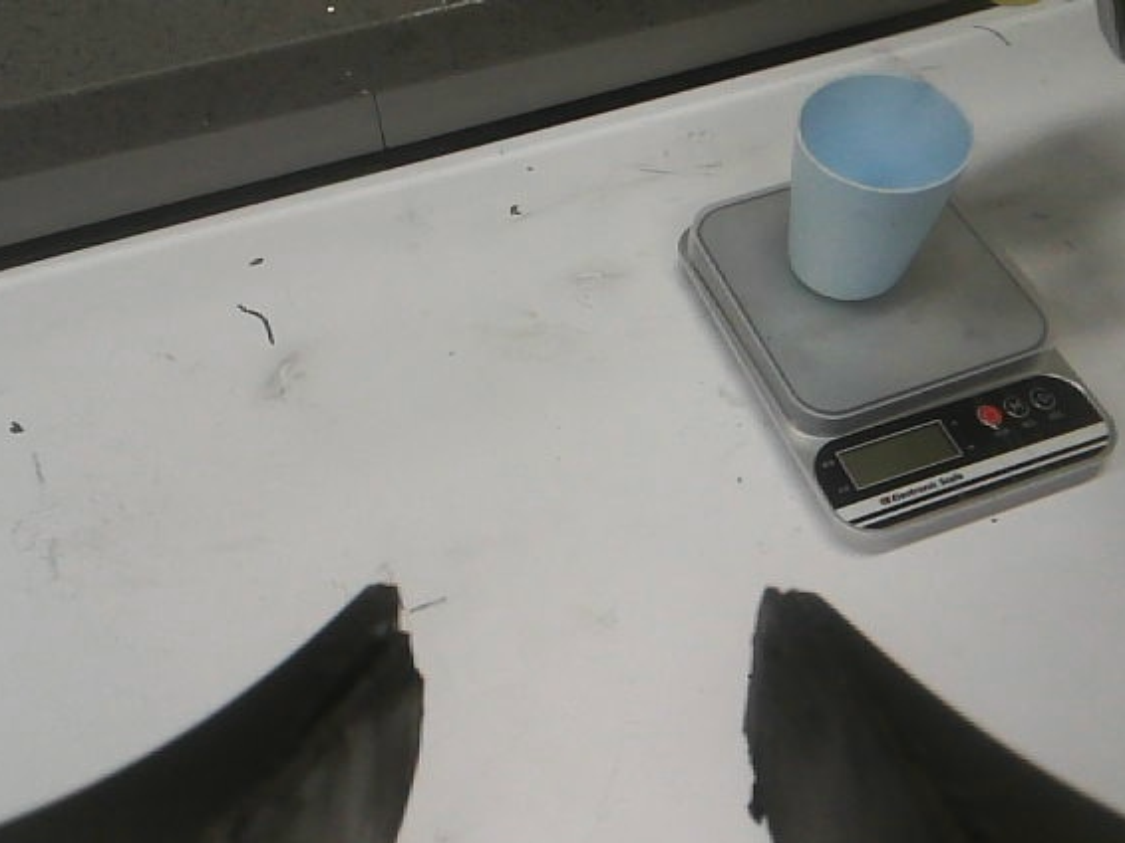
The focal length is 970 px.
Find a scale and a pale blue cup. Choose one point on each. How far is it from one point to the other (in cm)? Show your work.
Scale: at (921, 402), depth ≈ 45.4 cm
Pale blue cup: at (881, 140), depth ≈ 45.8 cm
Gap across the image ≈ 12.4 cm
Depth gap = 45.8 − 45.4 = 0.4 cm
Straight-line distance = √(gap across the image² + depth gap²) = √(12.4² + 0.4²) = 12.4 cm
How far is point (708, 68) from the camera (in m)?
0.632
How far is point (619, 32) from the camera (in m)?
0.569
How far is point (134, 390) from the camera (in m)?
0.493
